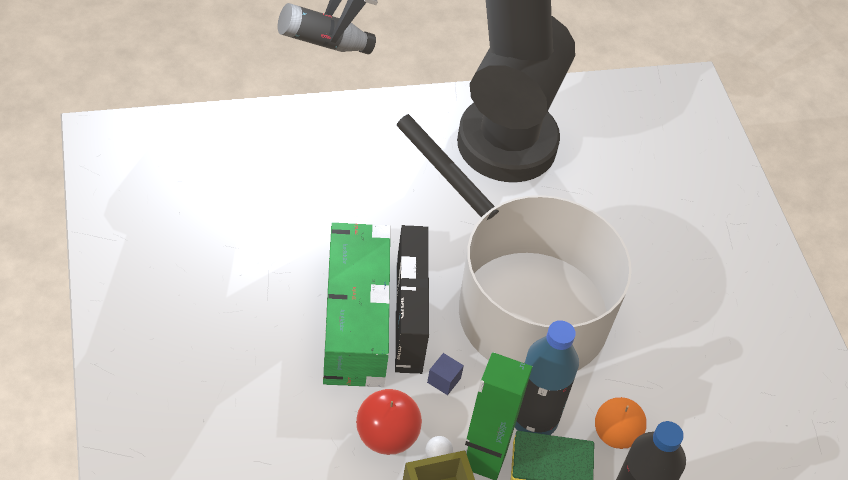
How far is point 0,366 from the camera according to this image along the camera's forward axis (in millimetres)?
2472

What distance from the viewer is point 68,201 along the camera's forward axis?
169.2cm

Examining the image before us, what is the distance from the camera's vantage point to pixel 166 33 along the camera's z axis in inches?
120.73

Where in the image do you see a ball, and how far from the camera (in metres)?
(438, 446), 1.486 metres

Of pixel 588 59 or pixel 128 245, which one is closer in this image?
pixel 128 245

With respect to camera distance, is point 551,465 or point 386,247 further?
point 386,247

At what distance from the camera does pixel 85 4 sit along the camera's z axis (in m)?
3.101

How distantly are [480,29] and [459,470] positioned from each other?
6.154 feet

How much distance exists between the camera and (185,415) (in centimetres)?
151.5

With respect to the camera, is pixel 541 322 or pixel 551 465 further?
pixel 541 322

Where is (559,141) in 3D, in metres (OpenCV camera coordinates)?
(0.188, -0.137, 1.799)

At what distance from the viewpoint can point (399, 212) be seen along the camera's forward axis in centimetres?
173.4

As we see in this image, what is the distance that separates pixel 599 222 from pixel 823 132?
1645 mm

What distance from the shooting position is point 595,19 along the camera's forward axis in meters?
3.242

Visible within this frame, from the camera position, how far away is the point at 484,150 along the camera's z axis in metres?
1.770

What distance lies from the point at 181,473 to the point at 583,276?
574mm

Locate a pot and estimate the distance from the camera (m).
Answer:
(533,266), 1.694 m

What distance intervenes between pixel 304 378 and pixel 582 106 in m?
0.615

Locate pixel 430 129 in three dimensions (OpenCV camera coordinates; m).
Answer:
(0.009, -0.156, 1.832)
